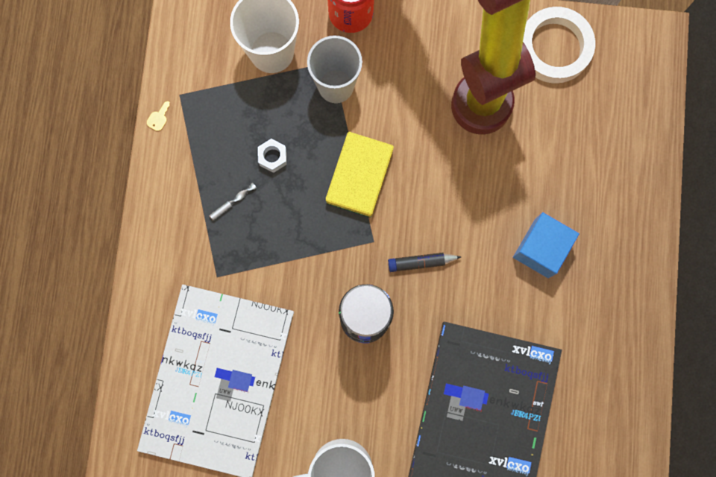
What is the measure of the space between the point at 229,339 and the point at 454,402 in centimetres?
32.0

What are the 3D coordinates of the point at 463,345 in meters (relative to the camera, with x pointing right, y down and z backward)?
(0.145, 0.147, -1.234)

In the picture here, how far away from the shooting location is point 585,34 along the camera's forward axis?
1.303 meters

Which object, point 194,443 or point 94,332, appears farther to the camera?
point 94,332

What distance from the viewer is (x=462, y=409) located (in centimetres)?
122.0

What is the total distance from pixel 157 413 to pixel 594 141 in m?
0.725

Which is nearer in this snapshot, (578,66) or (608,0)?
(578,66)

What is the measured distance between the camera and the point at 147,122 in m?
1.300

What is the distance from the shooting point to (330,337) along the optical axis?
1.257m

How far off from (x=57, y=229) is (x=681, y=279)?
4.333 feet

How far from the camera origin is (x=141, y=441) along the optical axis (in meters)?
1.219

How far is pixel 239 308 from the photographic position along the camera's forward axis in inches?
49.14

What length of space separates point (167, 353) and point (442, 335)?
1.244 ft

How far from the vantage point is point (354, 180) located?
1.266 meters

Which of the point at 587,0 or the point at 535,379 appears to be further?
the point at 587,0

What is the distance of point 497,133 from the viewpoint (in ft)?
4.277

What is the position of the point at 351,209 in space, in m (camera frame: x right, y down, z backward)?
(-0.009, -0.040, -1.268)
